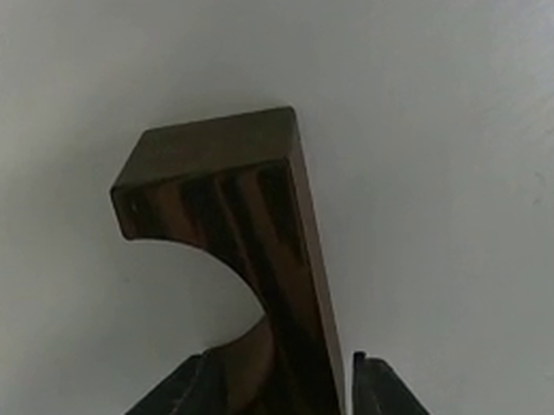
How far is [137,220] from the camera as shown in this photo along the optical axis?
0.14m

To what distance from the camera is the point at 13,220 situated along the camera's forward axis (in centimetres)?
17.2

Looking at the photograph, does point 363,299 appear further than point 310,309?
Yes

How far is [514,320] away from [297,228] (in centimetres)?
6.5

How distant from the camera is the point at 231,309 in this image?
0.583 ft

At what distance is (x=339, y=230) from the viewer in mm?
169

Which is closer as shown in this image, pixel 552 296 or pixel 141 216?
pixel 141 216

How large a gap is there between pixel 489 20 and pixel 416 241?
4.6 centimetres

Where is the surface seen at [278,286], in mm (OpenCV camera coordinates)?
(0, 13, 140)

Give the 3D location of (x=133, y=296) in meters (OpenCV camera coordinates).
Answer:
(-0.030, 0.019, 0.178)

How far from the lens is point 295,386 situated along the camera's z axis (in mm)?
149

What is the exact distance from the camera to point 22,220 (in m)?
0.17

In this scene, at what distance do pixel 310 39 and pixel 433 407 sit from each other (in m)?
0.09

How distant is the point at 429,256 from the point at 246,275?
0.05 metres

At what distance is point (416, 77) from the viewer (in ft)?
0.51

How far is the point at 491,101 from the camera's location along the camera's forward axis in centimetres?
15.7

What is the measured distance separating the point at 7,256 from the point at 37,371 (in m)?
0.03

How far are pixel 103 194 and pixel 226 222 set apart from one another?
0.04 meters

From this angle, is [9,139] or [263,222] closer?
[263,222]

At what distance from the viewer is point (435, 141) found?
6.32 inches

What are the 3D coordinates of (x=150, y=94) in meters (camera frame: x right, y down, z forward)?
(-0.024, -0.021, 0.160)
